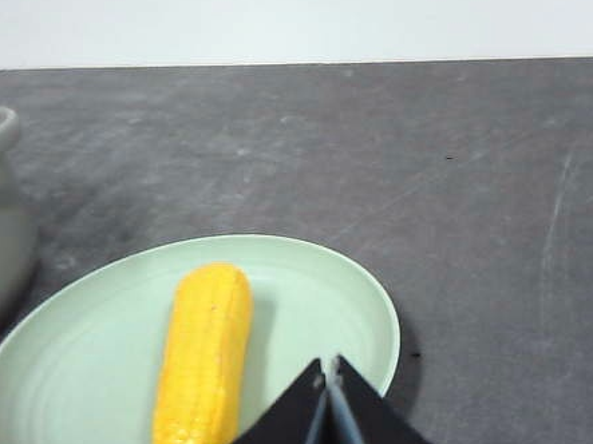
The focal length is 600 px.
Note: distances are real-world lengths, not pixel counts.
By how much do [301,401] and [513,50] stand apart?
2.348ft

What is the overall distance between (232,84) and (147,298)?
44.2 cm

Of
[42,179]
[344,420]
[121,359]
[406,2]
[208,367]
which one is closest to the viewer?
[344,420]

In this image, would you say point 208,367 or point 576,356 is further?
point 576,356

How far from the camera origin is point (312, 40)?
0.786m

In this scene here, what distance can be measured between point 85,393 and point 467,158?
347mm

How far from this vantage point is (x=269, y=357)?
1.030 feet

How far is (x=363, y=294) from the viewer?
1.073 ft

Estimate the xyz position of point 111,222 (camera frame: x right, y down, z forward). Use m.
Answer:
(-0.142, 0.001, 0.476)

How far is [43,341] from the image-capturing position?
32.7 centimetres

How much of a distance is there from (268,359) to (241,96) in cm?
45.4

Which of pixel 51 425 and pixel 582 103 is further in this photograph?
pixel 582 103

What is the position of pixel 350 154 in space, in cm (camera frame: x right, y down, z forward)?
(4.8, -6.0, 53.9)

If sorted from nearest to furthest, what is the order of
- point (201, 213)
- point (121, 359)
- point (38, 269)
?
point (121, 359), point (38, 269), point (201, 213)

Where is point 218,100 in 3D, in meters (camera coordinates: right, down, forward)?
(-0.088, -0.138, 0.703)

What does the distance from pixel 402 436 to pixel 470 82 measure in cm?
63.3

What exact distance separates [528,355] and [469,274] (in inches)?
2.97

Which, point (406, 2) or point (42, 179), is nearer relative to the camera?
point (42, 179)

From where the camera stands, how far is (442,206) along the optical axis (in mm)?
438

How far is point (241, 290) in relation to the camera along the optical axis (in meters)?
0.317

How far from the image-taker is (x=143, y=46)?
850mm

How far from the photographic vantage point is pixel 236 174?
0.528m

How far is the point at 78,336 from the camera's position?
340 millimetres
